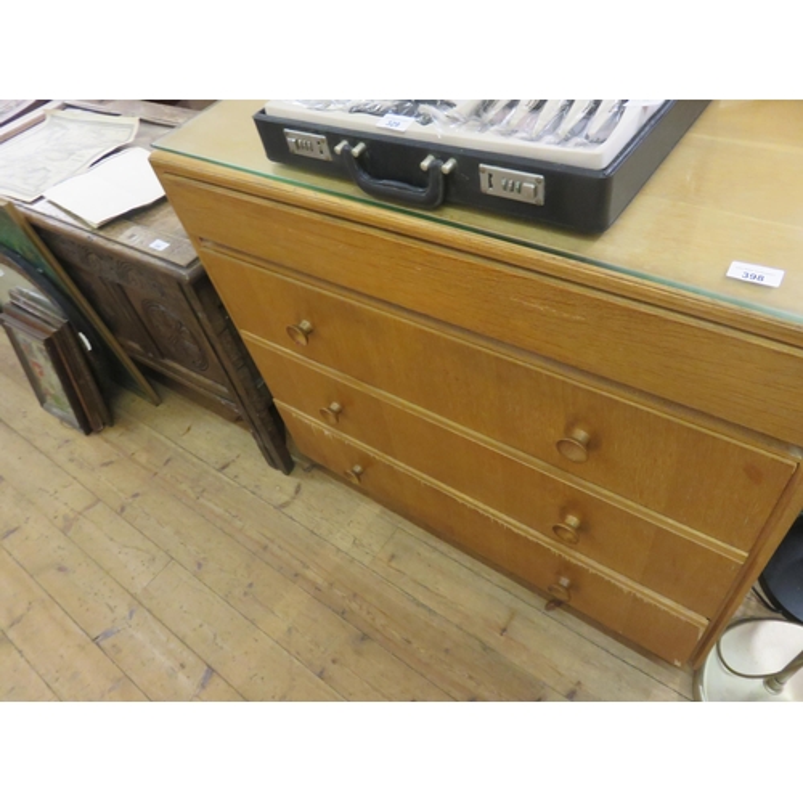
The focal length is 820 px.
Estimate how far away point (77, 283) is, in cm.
170.9
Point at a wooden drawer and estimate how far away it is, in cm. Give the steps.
Pixel: (516, 405)
Endpoints: (203, 256), (771, 506)
Span in pixels = √((771 - 203)² + (506 - 256)²) = 621 px
Actual span ≈ 77.3 cm
Distance from the camera = focal length × actual span / span in pixels = 820 × 77.3 / 621 = 102.1 cm
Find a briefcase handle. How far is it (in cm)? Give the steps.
Pixel: (399, 187)
Endpoints: (334, 151), (445, 191)
Span in pixels = √((445 - 334)² + (191 - 151)²) = 118 px
Actual span ≈ 12.9 cm
Distance from the camera = focal length × actual span / span in pixels = 820 × 12.9 / 118 = 89.6 cm
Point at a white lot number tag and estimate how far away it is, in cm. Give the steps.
Pixel: (755, 273)
Endpoints: (728, 269), (782, 280)
Span in pixels = √((782 - 728)² + (280 - 269)²) = 55 px
Actual span ≈ 5.2 cm
Distance from the camera = focal length × actual span / span in pixels = 820 × 5.2 / 55 = 77.5 cm
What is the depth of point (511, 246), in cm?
84.9
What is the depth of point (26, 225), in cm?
154.7
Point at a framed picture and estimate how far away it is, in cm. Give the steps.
Pixel: (66, 350)
Endpoints: (23, 288), (110, 423)
Span in pixels = √((110 - 23)² + (423 - 288)²) = 161 px
Actual span ≈ 35.8 cm
Distance from the camera = focal length × actual span / span in pixels = 820 × 35.8 / 161 = 182.3 cm
